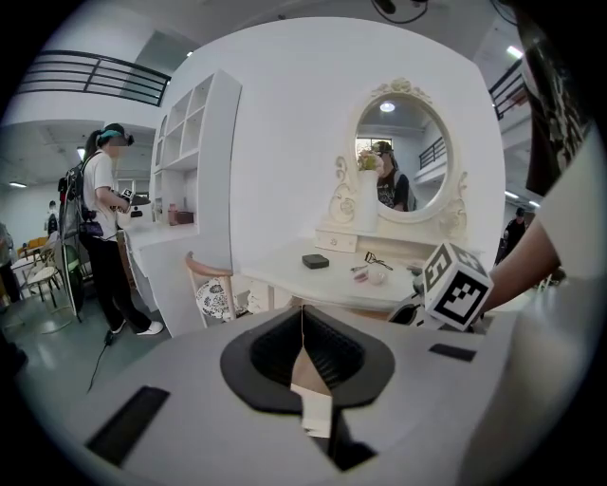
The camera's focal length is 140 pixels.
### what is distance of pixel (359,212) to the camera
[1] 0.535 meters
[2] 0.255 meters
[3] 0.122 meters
[1] 0.535 meters

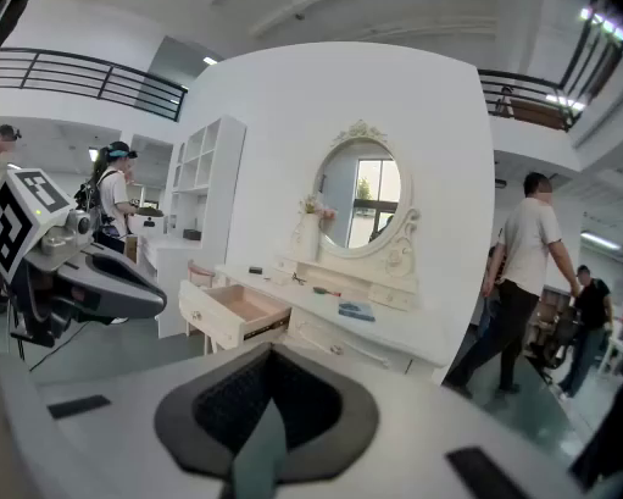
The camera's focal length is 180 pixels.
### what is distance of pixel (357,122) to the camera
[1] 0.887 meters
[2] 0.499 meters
[1] 0.887 meters

